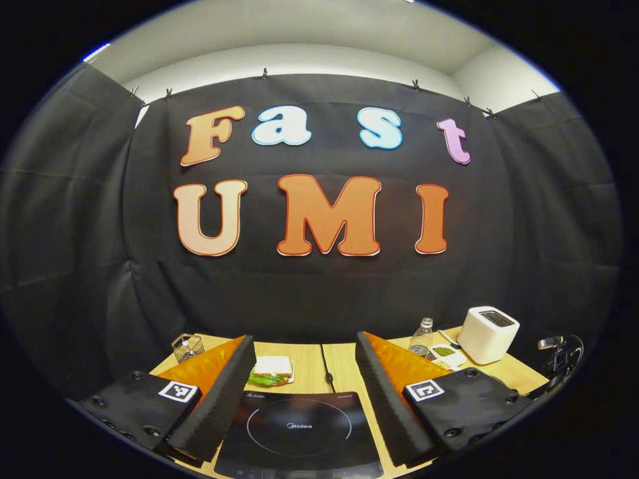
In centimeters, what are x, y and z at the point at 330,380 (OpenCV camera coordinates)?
(4.1, 43.4, 45.7)

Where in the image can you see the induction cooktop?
(298, 429)

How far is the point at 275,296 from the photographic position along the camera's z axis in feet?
2.249

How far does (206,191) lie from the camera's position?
0.657m

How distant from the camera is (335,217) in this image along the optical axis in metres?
0.675

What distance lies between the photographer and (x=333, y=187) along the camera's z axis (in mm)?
681

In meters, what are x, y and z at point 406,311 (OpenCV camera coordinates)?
(0.331, 0.300, 0.711)

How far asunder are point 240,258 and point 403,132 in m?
0.830

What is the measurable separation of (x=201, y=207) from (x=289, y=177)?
33.5cm

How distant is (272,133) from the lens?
0.677 m

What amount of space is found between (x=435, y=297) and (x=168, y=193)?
1144 mm

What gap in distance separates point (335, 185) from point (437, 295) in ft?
2.015

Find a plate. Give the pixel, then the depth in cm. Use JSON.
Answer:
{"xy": [291, 379], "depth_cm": 45.8}

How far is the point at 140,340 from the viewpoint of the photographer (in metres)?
0.511

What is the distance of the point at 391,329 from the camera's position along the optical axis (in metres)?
0.713

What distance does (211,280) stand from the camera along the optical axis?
0.674 metres
